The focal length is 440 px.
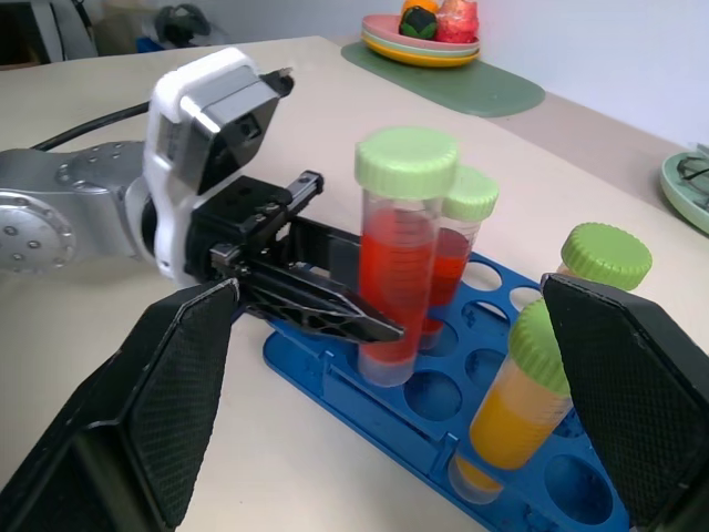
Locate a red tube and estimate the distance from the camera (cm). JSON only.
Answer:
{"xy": [397, 283], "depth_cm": 17.1}

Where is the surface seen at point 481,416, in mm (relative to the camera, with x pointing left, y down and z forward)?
(-56, 64, 179)

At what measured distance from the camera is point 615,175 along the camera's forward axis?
0.500 m

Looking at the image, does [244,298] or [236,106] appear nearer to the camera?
[236,106]

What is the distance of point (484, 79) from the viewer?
2.249 ft

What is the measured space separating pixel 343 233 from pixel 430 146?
8.6 centimetres

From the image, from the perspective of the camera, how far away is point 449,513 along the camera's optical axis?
20.8cm

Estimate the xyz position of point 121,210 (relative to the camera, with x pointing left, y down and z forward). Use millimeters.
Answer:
(112, -26, 217)

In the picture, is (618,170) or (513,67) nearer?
(618,170)

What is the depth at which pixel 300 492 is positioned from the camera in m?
0.211

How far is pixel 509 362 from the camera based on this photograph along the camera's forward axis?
15.5 centimetres

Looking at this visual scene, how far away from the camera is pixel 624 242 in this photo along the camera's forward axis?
0.615 feet

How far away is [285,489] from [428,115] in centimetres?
50.4

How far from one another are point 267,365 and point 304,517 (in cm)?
8.8

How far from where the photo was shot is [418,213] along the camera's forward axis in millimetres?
151

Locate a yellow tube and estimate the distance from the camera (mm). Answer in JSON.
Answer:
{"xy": [512, 405], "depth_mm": 157}

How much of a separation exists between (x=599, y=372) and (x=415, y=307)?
0.107 meters

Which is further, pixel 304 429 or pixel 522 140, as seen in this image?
pixel 522 140

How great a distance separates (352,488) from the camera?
8.46 inches
